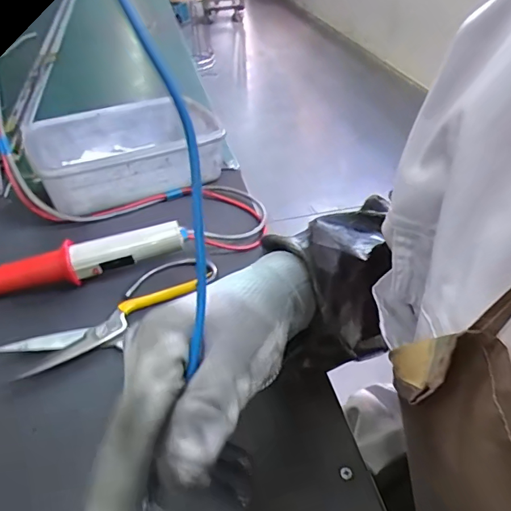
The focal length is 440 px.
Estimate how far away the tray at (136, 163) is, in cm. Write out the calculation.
Opposite edges: (32, 169), (225, 131)
Actual size ≈ 25.2 cm
Apparent size = √((225 − 32)² + (169 − 131)²) = 197 px
Depth = focal length × actual size ÷ apparent size = 440 × 25.2 ÷ 197 = 56.3 cm
